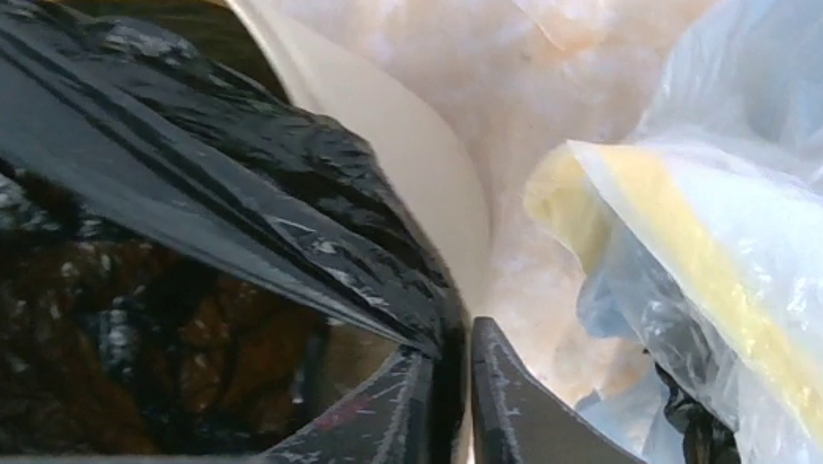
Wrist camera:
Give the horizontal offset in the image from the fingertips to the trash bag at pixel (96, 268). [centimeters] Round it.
Best guess: 15 centimeters left.
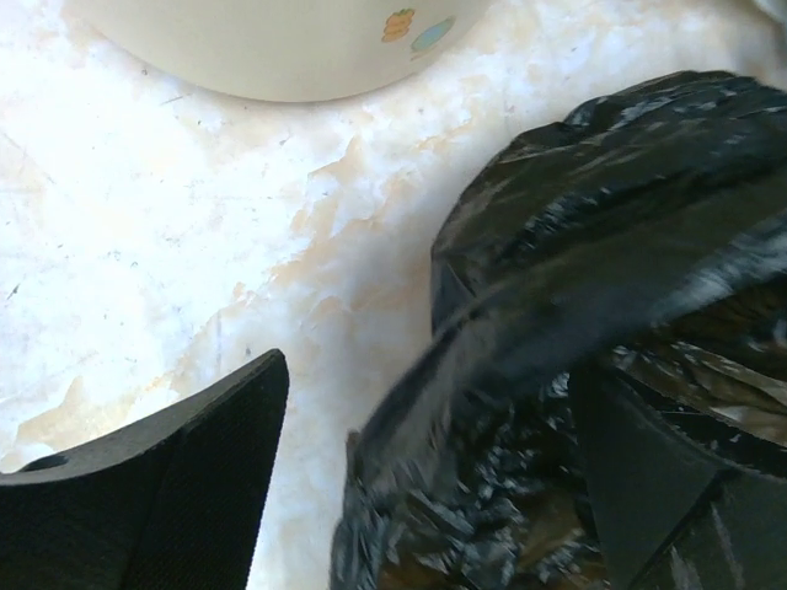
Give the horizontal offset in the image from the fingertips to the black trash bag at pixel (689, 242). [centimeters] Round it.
Best guess: 6 centimeters right.
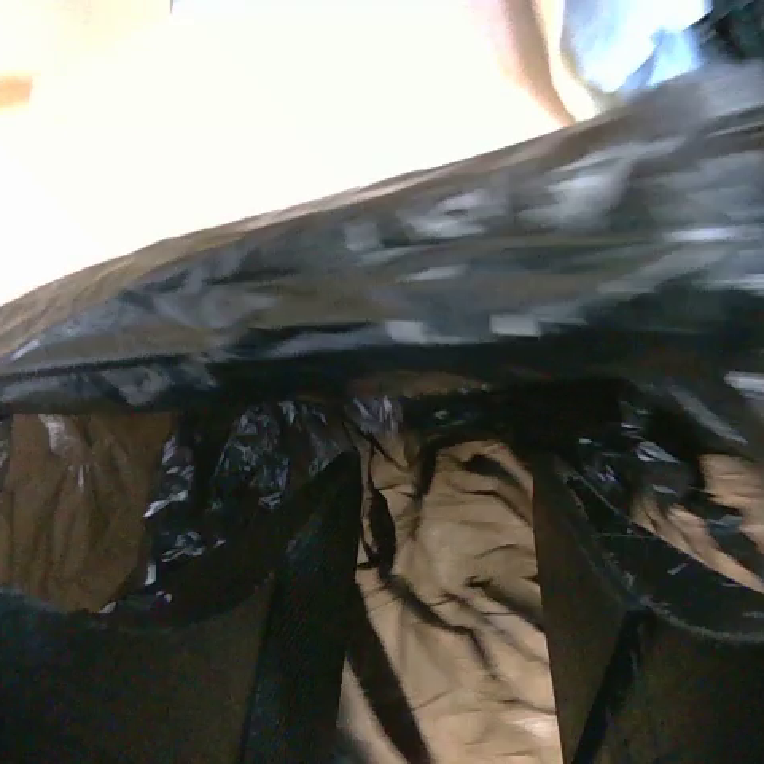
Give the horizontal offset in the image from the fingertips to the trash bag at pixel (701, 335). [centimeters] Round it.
Best guess: 3 centimeters right.
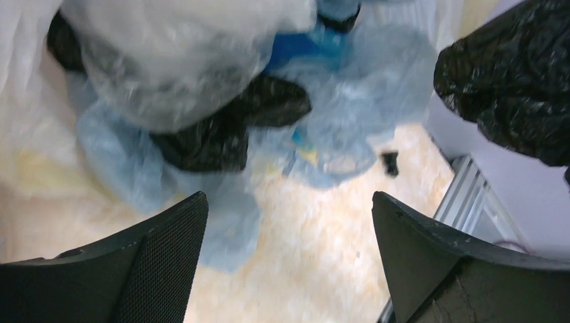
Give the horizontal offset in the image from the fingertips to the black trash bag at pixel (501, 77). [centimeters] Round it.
Best guess: 11 centimeters right.
